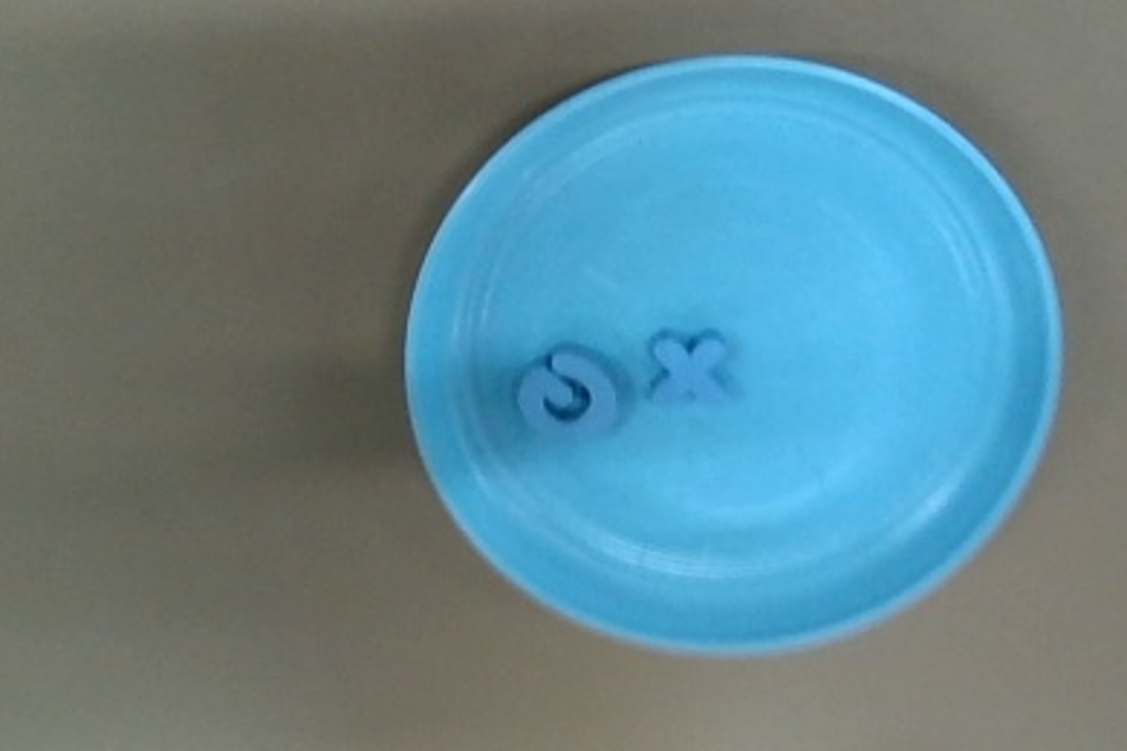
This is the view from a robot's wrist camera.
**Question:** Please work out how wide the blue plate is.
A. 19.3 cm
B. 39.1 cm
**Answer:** A.

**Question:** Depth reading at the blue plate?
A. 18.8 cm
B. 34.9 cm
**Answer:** B.

